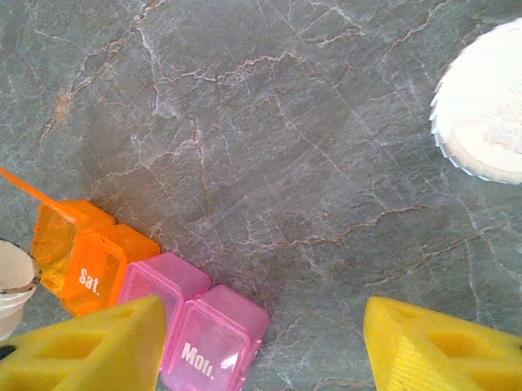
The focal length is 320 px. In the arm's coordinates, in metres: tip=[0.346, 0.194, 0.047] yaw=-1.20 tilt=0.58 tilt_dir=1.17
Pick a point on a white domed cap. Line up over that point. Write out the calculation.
White domed cap: pixel (475, 117)
Where the gripper would land: (298, 281)
Gap right in the image ≈ 0.053 m
Gap up in the image ≈ 0.056 m
Image right, in the arm's axes = (cos(yaw), sin(yaw)) = (cos(-1.20), sin(-1.20)) = (0.362, -0.932)
Image up, in the arm's axes = (-sin(yaw), cos(yaw)) = (0.932, 0.362)
Move = gap right × image right + gap up × image up = 0.053 × (0.362, -0.932) + 0.056 × (0.932, 0.362) = (0.071, -0.029) m
New position = tip + move = (0.346, 0.194) + (0.071, -0.029) = (0.417, 0.165) m
Distance to move = √(0.071² + (-0.029)²) = 0.077 m
Lined up to begin with (within 0.02 m)? 0.077 ≥ 0.02, so no
